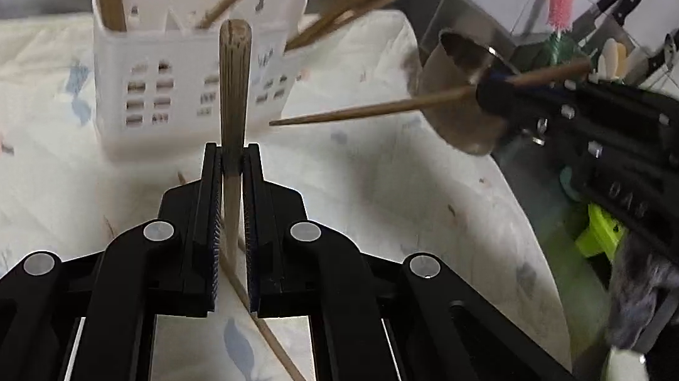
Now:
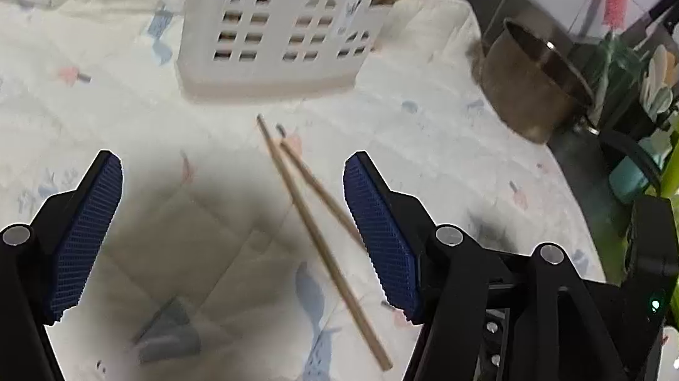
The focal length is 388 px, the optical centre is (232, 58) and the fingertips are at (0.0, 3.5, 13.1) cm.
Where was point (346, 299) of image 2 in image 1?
[274, 350]
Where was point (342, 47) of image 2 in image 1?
[260, 94]
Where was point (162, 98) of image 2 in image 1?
[84, 162]
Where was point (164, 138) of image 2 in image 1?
[87, 205]
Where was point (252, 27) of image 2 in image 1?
[159, 93]
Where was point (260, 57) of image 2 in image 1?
[172, 117]
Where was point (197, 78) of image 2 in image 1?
[115, 140]
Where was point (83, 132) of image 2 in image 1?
[12, 207]
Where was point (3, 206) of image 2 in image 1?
out of view
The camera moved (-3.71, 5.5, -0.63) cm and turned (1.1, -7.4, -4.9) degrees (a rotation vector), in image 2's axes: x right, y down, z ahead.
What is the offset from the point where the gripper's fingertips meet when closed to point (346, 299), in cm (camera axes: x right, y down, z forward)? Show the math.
Same point in image 1: (274, 350)
Lens distortion: too large to triangulate
Estimated depth: about 21.9 cm
Right of the camera: about 7.8 cm
Down from the camera: about 16.6 cm
Offset = (right, down, depth) - fingertips = (7.8, 16.6, 21.9) - (0.0, 3.5, 13.1) = (7.8, 13.1, 8.8) cm
Would the fingertips close on that exact spot? no
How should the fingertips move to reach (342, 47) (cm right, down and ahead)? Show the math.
Same point in image 1: (260, 94)
Lens distortion: small
Corrected for the turn = (260, 94) rotated by (-1.1, 7.4, 4.9) degrees = (308, 107)
Disparity in y = 107 - 47 = 60 px
Pixels from centre = 107 - 58 = 49 px
Depth = (focal length * move down - pixels from centre * move ahead) / disparity = (388 * 5.5 - 49 * (-0.63)) / 60 = (2134 - (-30.87)) / 60 = 2164.87 / 60 = 36.1 cm
Right of the camera: about 10.6 cm
Down from the camera: about -1.0 cm
Offset = (right, down, depth) - fingertips = (10.6, -1.0, 36.1) - (0.0, 3.5, 13.1) = (10.6, -4.5, 23.0) cm
Would the fingertips close on that exact spot? no
